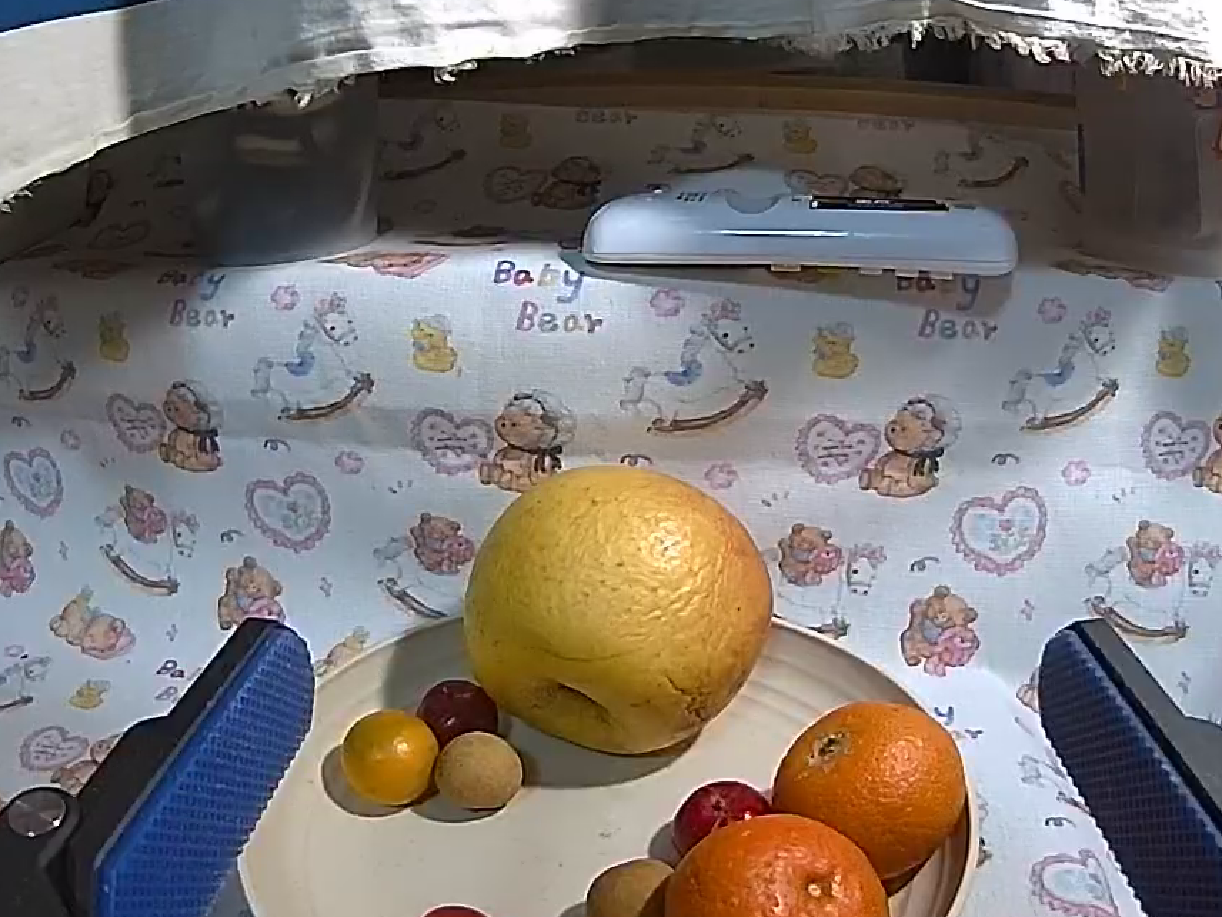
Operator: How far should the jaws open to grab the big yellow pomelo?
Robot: Looks like 8.5 cm.
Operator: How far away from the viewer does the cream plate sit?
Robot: Estimated at 18.6 cm.
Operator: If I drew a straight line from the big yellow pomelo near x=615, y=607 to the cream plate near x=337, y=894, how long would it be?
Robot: About 11.0 cm.
